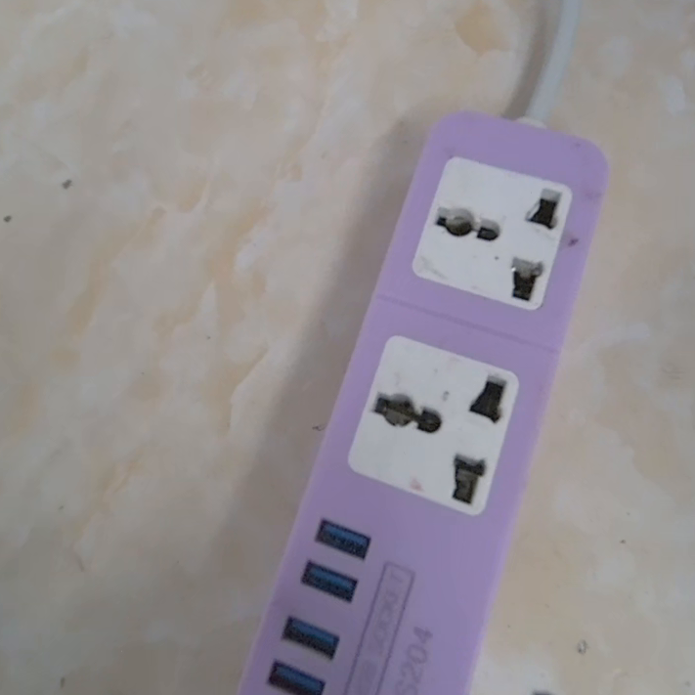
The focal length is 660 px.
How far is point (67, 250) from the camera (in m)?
0.201
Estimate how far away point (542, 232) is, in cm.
15.1
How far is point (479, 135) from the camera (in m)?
0.160
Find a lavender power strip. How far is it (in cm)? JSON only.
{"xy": [369, 641], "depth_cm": 13.3}
